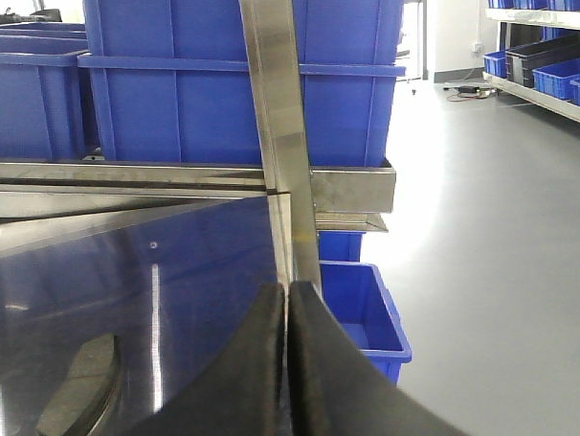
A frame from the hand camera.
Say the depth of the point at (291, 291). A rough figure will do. approx. 5 inches
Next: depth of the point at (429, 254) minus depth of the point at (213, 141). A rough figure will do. approx. 61 inches
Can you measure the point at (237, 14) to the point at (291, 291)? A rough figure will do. approx. 25 inches
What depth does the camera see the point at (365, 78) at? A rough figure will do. approx. 29 inches
